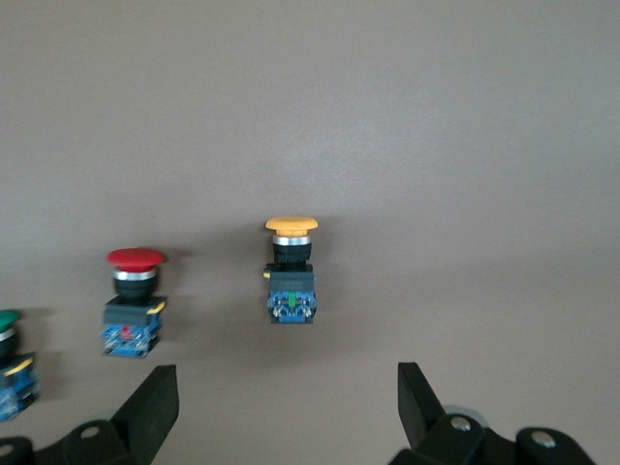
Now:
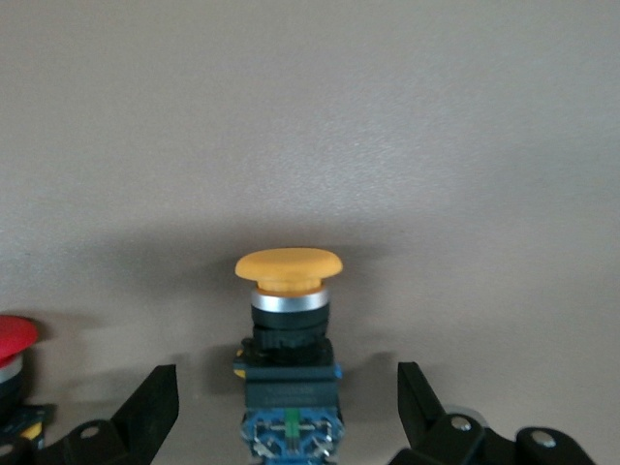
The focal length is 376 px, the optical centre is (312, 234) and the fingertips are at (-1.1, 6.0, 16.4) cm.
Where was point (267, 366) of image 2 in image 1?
[280, 271]
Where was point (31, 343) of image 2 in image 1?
[160, 262]
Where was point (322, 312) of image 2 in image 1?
[307, 246]
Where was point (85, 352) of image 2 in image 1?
[184, 269]
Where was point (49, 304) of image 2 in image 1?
[165, 243]
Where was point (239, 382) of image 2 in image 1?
[266, 282]
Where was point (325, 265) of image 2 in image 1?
[309, 223]
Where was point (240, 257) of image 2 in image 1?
[266, 219]
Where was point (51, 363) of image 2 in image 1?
[166, 274]
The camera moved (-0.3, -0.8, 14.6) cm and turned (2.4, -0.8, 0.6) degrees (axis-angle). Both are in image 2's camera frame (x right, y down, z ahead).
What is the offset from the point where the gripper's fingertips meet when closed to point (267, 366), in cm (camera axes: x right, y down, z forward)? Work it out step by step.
Same point in image 1: (280, 271)
Lens distortion: small
Without the rotation = (280, 271) rotated by (-2.4, 0.8, -0.6) degrees = (286, 287)
Disparity in y = 287 - 366 = -79 px
Pixels from centre = 287 - 234 = 53 px
Depth = (focal length * move down - pixels from centre * move ahead) / disparity = (376 * (-0.8) - 53 * 14.6) / (-79) = (-300.8 - 773.8) / (-79) = -1074.6 / (-79) = 13.6 cm
Right of the camera = (x - centre x) * depth / focal length = (267 - 312) * 13.6 / 376 = -1.6 cm
Down from the camera = (y - centre y) * depth / focal length = (366 - 234) * 13.6 / 376 = 4.8 cm
Offset = (right, down, depth) - fingertips = (-1.6, 4.8, 13.6) - (-1.1, 6.0, 16.4) = (-0.5, -1.2, -2.8) cm
Would the fingertips close on that exact spot? maybe
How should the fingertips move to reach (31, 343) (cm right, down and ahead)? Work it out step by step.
Same point in image 1: (160, 262)
Lens distortion: small
Without the rotation = (160, 262) rotated by (-2.4, 0.8, -0.6) degrees = (166, 279)
Disparity in x = 166 - 31 = 135 px
Pixels from centre = 166 - 312 = -146 px
Depth = (focal length * move right - pixels from centre * move ahead) / disparity = (376 * (-0.3) - (-146) * 14.6) / 135 = (-112.8 - (-2131.6)) / 135 = 2018.8 / 135 = 15.0 cm
Right of the camera ~ -11.4 cm
Down from the camera ~ 4.4 cm
Offset = (right, down, depth) - fingertips = (-11.4, 4.4, 15.0) - (-1.1, 6.0, 16.4) = (-10.3, -1.6, -1.4) cm
Would the fingertips close on that exact spot? no
